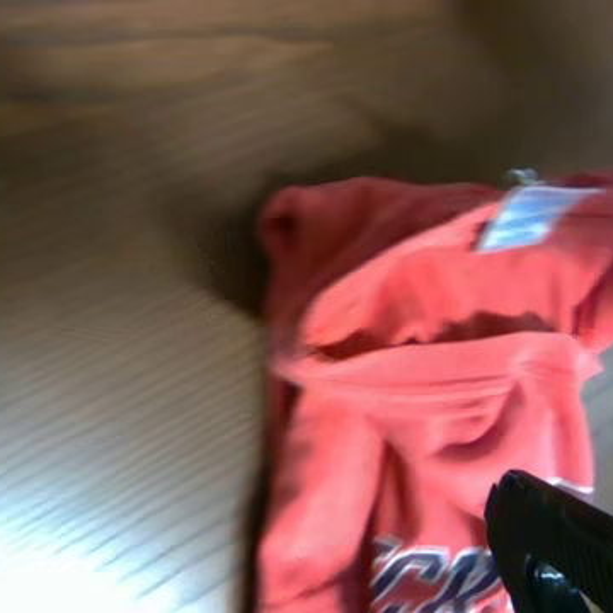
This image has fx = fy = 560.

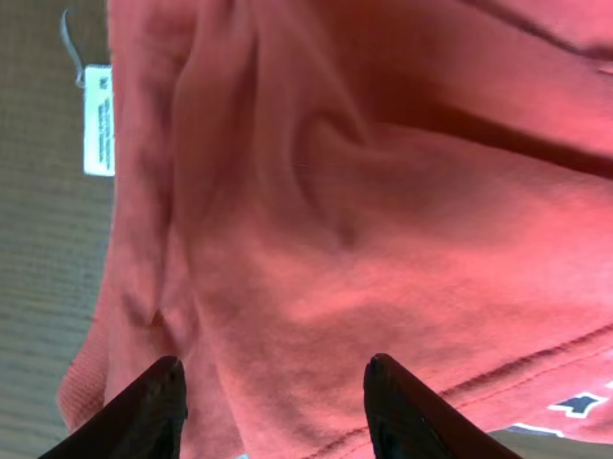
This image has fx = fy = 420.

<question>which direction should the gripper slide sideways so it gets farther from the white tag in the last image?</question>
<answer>right</answer>
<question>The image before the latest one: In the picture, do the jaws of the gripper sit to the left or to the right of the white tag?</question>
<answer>left</answer>
